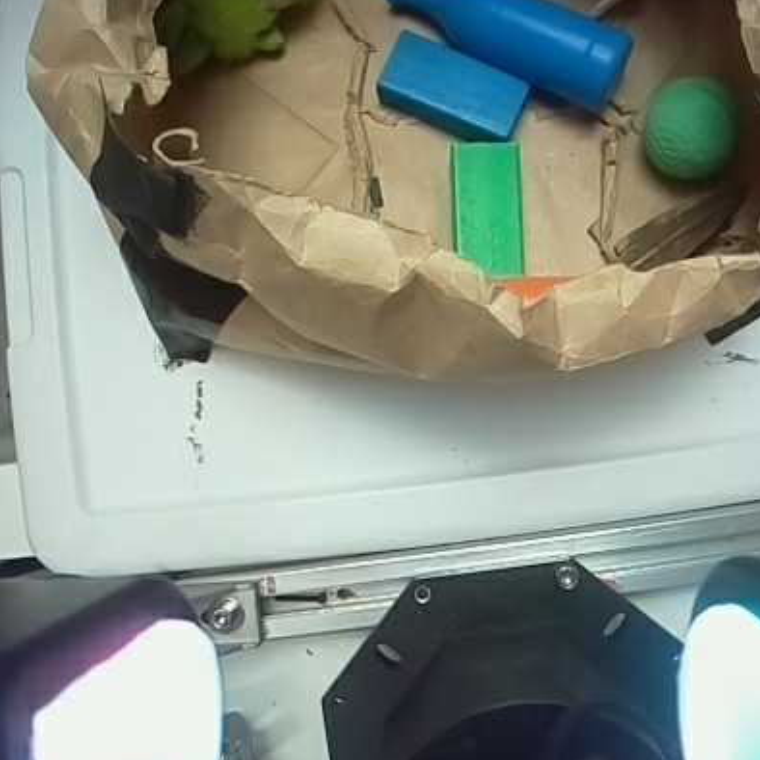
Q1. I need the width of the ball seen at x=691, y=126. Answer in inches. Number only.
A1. 1.5

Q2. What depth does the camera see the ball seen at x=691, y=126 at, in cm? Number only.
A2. 24.8

